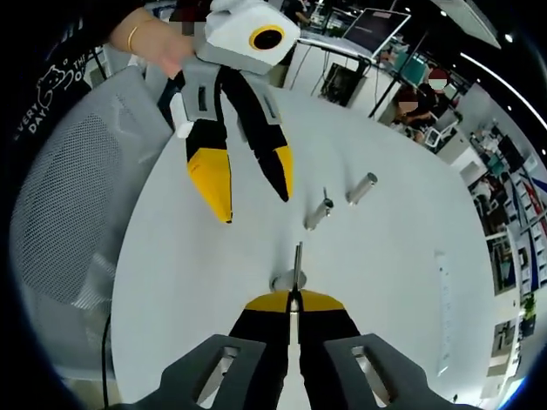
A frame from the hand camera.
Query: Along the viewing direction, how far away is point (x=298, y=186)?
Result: approx. 28.6 cm
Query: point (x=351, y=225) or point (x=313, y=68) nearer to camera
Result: point (x=351, y=225)
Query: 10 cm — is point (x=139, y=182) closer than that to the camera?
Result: no
